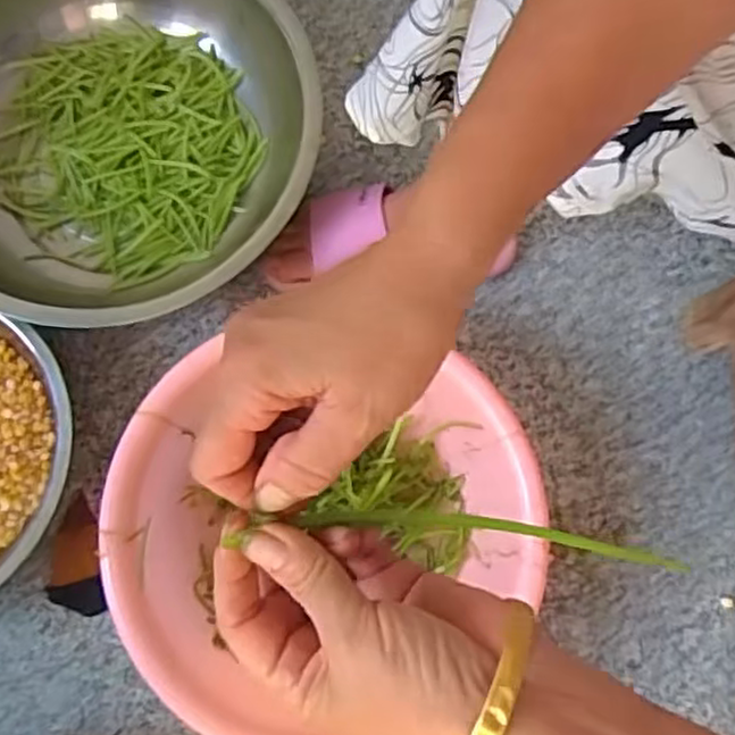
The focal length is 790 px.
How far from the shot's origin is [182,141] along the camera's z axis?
73.5cm

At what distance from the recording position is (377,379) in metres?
0.252

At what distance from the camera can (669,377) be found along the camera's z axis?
73.1 cm

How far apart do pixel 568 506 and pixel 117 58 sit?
0.603 metres

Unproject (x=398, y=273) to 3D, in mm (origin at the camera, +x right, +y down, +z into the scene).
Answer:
(10, -31, 257)

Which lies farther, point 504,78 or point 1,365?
point 1,365

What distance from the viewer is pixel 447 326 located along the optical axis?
10.05 inches

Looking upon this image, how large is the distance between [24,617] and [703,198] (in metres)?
0.603

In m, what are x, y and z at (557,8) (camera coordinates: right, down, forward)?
(0.063, -0.120, 0.261)

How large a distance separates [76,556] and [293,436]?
19.10 inches

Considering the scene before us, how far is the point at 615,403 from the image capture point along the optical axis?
0.723m

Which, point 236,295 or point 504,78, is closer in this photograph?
point 504,78

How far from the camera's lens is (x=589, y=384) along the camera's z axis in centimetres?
72.7

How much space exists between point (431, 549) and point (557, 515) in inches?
4.55

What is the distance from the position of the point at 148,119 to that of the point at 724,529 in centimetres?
64.1

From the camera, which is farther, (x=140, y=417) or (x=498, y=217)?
(x=140, y=417)

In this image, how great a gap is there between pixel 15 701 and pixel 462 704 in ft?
1.752

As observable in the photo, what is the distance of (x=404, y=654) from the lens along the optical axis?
0.852 ft

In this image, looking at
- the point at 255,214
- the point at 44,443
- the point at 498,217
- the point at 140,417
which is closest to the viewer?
the point at 498,217

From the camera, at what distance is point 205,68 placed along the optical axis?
757 millimetres

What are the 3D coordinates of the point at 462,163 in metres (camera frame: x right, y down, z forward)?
(0.031, -0.067, 0.257)

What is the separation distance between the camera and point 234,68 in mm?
752

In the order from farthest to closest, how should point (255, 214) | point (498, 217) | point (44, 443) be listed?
point (255, 214), point (44, 443), point (498, 217)
